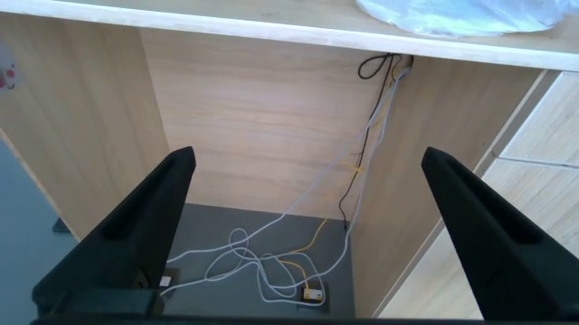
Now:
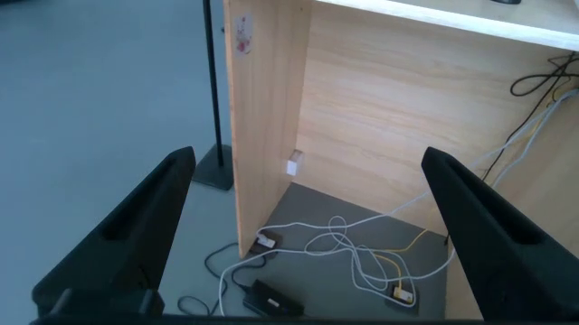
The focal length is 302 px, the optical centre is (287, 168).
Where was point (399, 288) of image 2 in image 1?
[307, 289]
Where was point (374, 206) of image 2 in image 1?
[272, 208]
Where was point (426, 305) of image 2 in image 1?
[337, 298]
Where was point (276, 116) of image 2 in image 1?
[121, 144]
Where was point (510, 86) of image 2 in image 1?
[357, 70]
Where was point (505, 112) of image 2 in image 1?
[360, 95]
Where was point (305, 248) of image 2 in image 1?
[205, 275]
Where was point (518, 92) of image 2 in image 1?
[365, 75]
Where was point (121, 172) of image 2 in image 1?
out of view
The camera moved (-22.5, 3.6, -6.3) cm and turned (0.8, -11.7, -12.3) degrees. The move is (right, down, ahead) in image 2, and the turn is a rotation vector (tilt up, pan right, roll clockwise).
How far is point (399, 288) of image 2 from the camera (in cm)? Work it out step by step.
In image 1: (307, 289)
Lens distortion: small
With the camera's turn undone = (307, 289) rotated by (-0.8, 11.7, 12.3) degrees = (342, 305)
Parallax in x = 342 - 399 = -57 px
Pixels from centre = 342 - 287 = 55 px
Depth = (focal length × move right - pixels from centre × move ahead) / parallax = (302 × (-22.5) - 55 × (-6.3)) / (-57) = (-6795 - (-346.5)) / (-57) = -6448.5 / (-57) = 113.1 cm
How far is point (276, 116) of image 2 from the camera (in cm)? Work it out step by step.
In image 1: (121, 144)
Lens distortion: small
With the camera's turn undone = (121, 144) rotated by (-0.8, 11.7, 12.3) degrees = (201, 124)
Parallax in x = 201 - 276 = -75 px
Pixels from centre = 201 - 287 = -86 px
Depth = (focal length × move right - pixels from centre × move ahead) / parallax = (302 × (-22.5) - (-86) × (-6.3)) / (-75) = (-6795 - 541.8) / (-75) = -7336.8 / (-75) = 97.8 cm
